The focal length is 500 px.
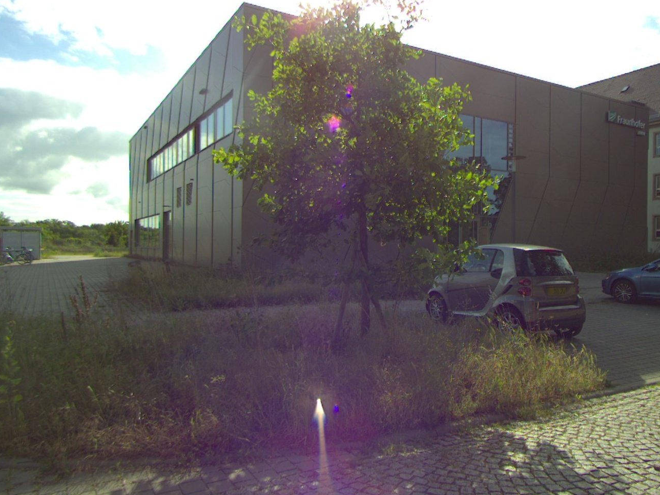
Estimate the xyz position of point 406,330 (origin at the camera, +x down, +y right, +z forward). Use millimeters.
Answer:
(1243, 1186, 7895)

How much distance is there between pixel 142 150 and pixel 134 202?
17.1 ft

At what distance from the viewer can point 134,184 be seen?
41.4 meters

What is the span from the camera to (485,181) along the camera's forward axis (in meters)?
6.45

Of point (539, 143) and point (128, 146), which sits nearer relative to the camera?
point (539, 143)

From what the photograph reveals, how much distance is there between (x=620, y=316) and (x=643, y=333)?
72.5 inches

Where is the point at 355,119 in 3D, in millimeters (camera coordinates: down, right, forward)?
(-1469, 298, 5990)

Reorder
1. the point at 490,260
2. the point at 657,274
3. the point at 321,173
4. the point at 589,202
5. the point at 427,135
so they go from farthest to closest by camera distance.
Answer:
1. the point at 589,202
2. the point at 657,274
3. the point at 490,260
4. the point at 321,173
5. the point at 427,135

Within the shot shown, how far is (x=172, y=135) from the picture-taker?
98.3ft

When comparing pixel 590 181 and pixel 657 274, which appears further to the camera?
pixel 590 181

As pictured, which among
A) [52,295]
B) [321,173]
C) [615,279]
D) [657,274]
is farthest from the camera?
[615,279]

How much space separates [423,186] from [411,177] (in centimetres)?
37

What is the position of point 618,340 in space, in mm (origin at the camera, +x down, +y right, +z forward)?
(1463, 4726, 8201)

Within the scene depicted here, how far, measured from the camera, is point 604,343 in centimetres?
788

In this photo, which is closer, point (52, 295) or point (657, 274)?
point (52, 295)

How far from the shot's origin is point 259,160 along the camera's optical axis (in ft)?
21.8

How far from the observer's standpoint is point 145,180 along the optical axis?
120 ft

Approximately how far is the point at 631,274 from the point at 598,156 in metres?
19.4

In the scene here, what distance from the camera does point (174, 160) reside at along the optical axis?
28575 mm

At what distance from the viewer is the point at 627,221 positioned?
31.7 m

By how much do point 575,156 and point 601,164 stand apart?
2.57m

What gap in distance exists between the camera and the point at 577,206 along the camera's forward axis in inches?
1148

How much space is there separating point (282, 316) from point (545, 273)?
4.28 meters
